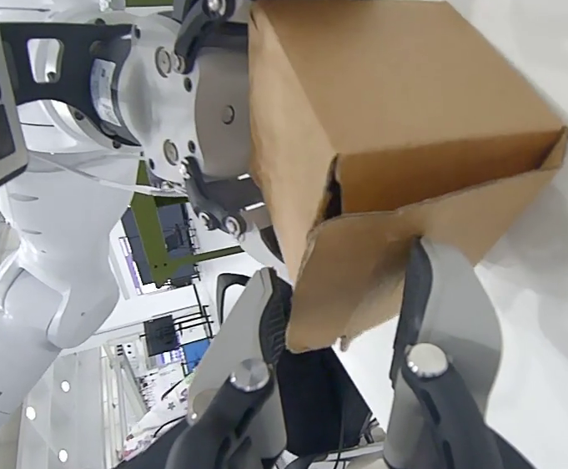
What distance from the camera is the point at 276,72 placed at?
0.14 meters

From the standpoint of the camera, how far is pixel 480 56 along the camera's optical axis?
0.14 metres

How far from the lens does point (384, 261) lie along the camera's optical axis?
11.9 cm

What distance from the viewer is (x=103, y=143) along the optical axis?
24.4 centimetres

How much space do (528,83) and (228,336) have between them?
0.13 metres

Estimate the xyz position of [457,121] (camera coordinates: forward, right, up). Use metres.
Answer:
(0.113, 0.051, 0.034)

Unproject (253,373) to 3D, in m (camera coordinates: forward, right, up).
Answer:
(0.087, -0.007, -0.030)

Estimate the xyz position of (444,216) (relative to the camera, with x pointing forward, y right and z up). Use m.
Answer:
(0.116, 0.048, 0.006)

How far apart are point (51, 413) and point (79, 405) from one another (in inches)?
13.17

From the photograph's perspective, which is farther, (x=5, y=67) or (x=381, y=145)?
(x=5, y=67)

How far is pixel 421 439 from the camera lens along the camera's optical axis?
0.241 ft

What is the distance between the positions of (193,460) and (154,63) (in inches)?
6.54

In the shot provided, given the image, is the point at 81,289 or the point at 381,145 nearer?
the point at 381,145

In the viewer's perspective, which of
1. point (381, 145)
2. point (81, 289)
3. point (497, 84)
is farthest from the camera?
point (81, 289)

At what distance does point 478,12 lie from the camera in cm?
14.6

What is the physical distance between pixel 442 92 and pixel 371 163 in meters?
0.04

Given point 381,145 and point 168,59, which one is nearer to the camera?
point 381,145

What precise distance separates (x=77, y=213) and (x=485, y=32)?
33.9 cm

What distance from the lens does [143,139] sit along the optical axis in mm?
206

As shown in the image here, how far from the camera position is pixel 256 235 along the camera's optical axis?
182mm

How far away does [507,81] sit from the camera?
5.07 inches

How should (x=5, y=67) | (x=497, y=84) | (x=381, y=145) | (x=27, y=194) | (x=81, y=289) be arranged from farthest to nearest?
1. (x=81, y=289)
2. (x=27, y=194)
3. (x=5, y=67)
4. (x=497, y=84)
5. (x=381, y=145)

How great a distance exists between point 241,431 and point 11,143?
0.15m
